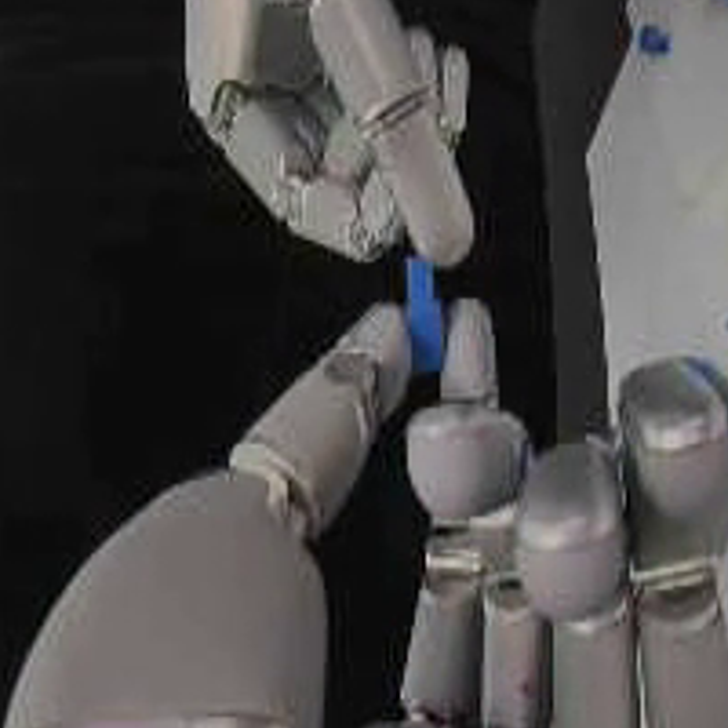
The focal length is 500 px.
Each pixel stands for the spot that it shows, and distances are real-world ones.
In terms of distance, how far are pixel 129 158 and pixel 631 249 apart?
631 millimetres

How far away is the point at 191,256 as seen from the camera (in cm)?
58.1

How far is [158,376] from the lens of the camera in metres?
0.53

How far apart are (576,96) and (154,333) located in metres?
0.50

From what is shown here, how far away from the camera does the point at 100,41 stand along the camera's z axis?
71.9 cm

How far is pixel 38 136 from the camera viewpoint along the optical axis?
0.66 m

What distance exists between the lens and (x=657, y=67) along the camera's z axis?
0.784ft

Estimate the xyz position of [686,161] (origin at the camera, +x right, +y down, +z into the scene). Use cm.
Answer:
(16.4, -8.9, 21.5)

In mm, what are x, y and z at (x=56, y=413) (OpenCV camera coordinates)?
(-360, 37, 510)

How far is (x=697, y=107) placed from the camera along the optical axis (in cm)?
20.1

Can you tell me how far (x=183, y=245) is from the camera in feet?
1.92

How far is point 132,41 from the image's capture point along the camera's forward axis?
0.71 metres

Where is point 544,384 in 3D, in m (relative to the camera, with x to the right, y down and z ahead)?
(0.211, 0.016, 0.552)

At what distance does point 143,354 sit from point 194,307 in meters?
0.07

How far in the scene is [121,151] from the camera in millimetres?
637

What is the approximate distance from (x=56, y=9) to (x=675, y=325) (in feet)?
3.51

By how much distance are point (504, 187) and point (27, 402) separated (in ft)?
2.08
